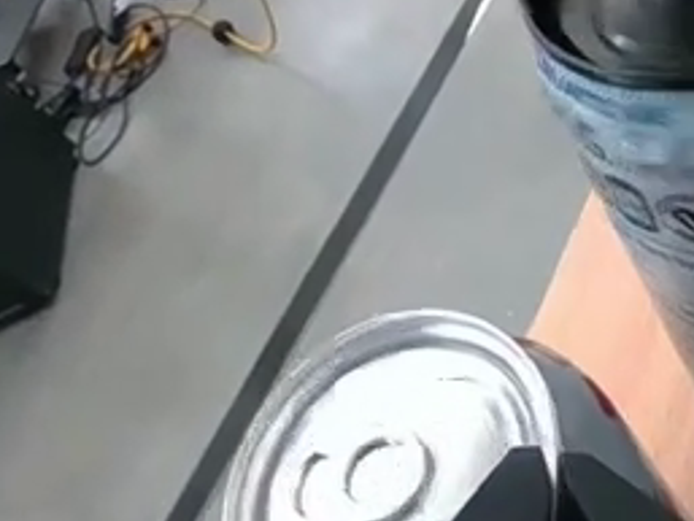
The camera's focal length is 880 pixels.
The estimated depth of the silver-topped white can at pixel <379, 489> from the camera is 12.3 centimeters.
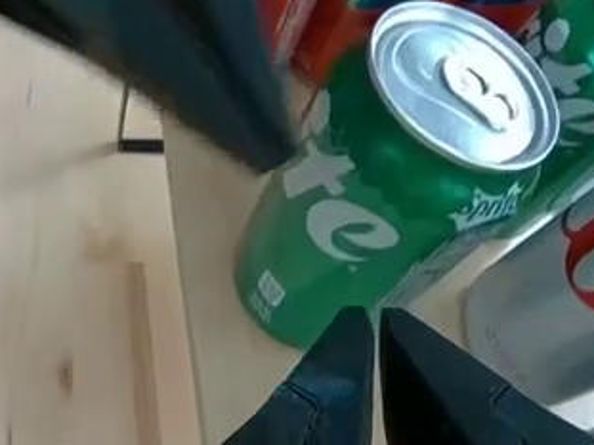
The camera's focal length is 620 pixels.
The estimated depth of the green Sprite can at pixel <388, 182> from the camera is 14.8 centimeters.
